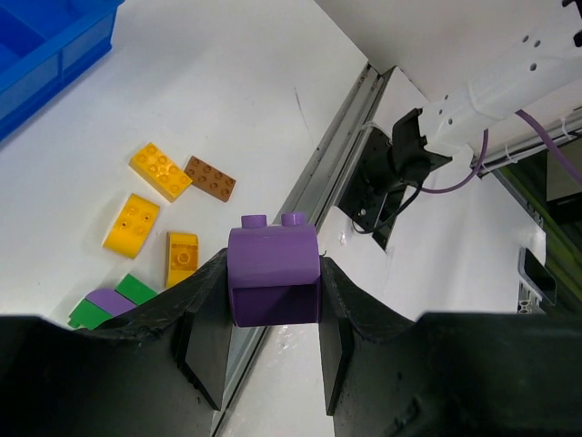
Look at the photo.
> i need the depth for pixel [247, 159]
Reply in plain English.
That's 48.8 cm.
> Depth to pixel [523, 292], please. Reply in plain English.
79.1 cm.
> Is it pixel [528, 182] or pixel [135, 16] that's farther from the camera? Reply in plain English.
It would be pixel [528, 182].
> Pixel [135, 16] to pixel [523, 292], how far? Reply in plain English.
It's about 90.0 cm.
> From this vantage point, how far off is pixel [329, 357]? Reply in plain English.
Its depth is about 9.6 cm.
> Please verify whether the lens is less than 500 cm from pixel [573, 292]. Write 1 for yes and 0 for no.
1
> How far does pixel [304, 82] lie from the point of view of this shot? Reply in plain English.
Somewhere near 59.1 cm.
